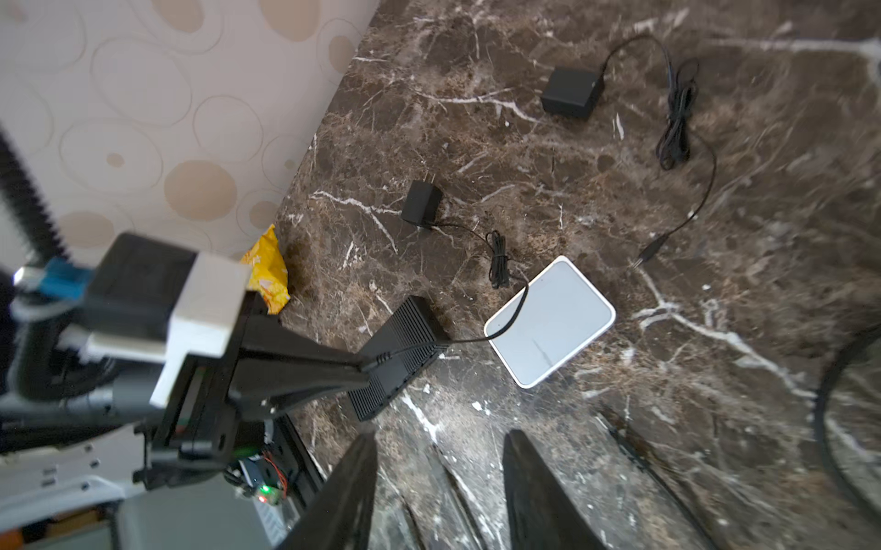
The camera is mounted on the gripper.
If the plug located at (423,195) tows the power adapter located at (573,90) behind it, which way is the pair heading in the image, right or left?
Left.
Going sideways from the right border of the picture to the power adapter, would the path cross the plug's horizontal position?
No.
